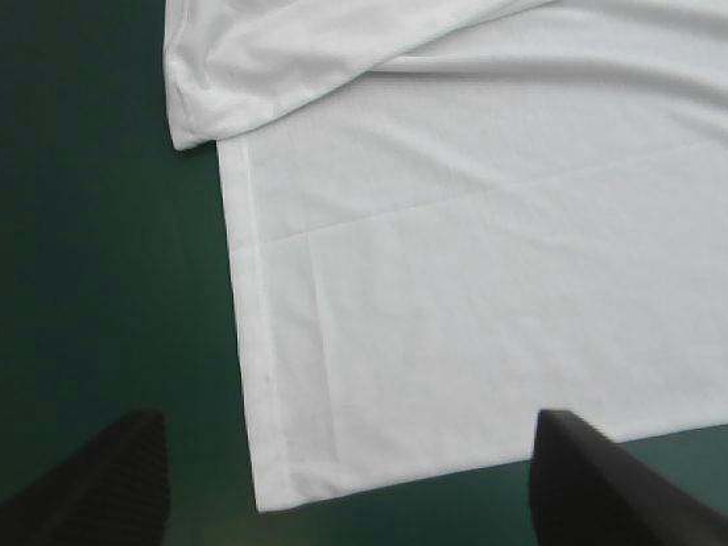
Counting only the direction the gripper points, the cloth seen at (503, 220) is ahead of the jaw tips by 28.7 cm.
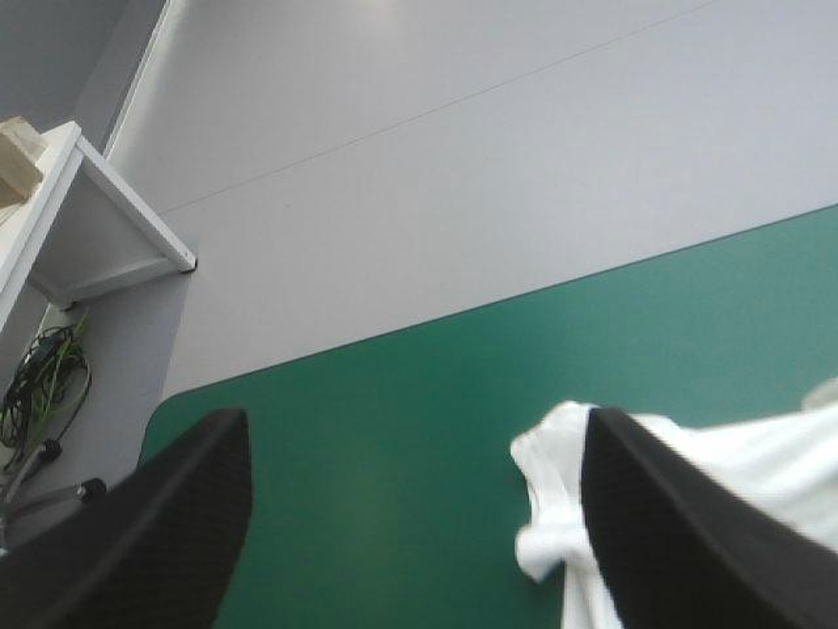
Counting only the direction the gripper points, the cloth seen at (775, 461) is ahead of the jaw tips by 22.2 cm.
